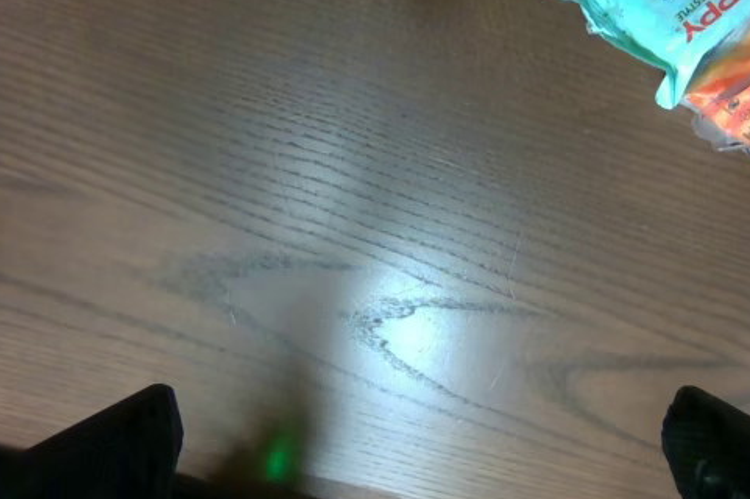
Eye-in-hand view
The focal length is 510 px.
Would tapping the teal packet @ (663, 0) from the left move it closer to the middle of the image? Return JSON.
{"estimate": "no"}
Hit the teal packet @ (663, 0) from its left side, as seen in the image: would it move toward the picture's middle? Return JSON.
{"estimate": "no"}
